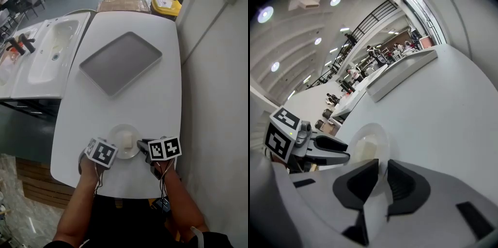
which one closer to camera, the plate near (x=372, y=138) or the spot at (x=324, y=127)?
=> plate near (x=372, y=138)
which one closer to camera, the spot at (x=438, y=74) or the spot at (x=407, y=145)?
=> spot at (x=407, y=145)
which one closer to camera, the spot at (x=332, y=99) or the spot at (x=358, y=109)?
=> spot at (x=358, y=109)
which one closer to camera, the spot at (x=425, y=161) or the spot at (x=315, y=100)?
=> spot at (x=425, y=161)
